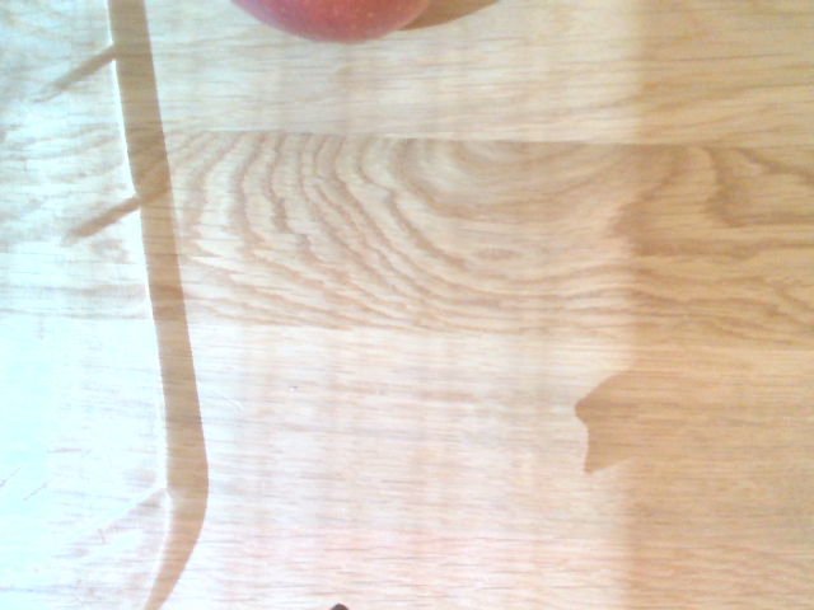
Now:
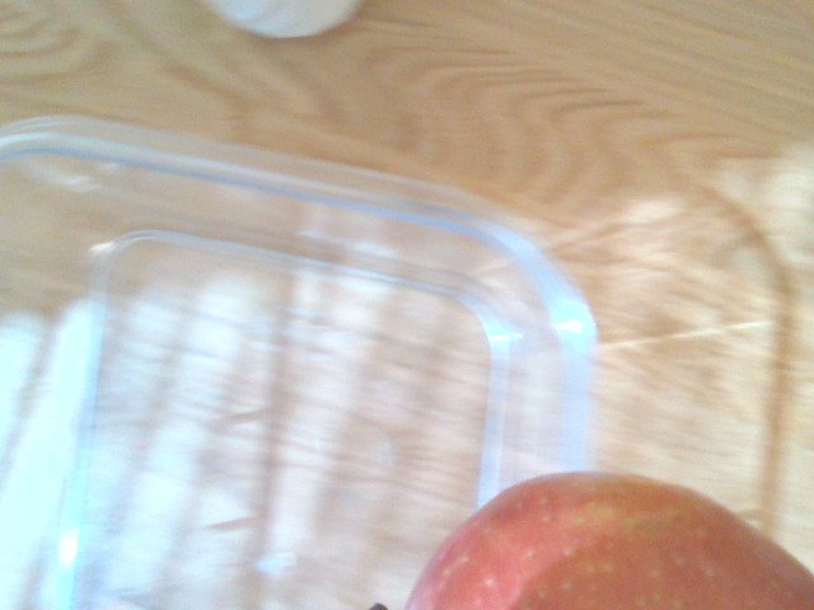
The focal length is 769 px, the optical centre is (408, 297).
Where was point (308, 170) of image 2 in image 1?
out of view
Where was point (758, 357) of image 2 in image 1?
out of view
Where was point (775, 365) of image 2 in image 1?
out of view
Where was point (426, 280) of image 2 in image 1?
out of view
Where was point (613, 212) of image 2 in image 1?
out of view
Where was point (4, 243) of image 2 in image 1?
out of view
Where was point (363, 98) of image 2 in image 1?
out of view
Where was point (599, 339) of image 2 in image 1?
out of view
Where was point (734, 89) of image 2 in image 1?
out of view
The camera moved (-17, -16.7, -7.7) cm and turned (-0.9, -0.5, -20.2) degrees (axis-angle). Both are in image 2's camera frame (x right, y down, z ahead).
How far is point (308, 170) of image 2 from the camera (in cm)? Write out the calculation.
Same point in image 1: out of view, so can't triangulate
Depth by eye ≈ 29.8 cm
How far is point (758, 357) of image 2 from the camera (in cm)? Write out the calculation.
Same point in image 1: out of view, so can't triangulate
Depth by eye ≈ 30.8 cm
